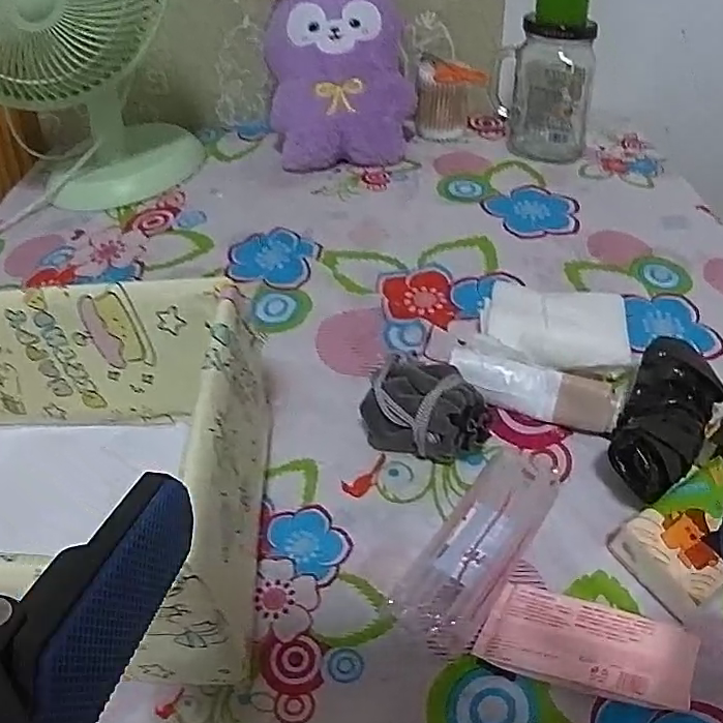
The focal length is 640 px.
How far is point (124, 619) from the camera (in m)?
0.079
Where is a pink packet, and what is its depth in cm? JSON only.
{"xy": [547, 635], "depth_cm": 23.6}
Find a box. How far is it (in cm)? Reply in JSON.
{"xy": [168, 351], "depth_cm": 28.5}
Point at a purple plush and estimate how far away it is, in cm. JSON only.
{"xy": [340, 103], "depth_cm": 56.3}
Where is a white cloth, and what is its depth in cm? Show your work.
Location: (576, 332)
Edges: (481, 319), (627, 336)
Span in pixels = √((627 - 481)² + (336 - 319)²) = 147 px
True span ≈ 8.8 cm
Depth = focal length · true span / span in pixels = 640 · 8.8 / 147 = 38.3 cm
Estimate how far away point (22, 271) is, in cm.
44.3
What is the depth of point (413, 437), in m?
0.312
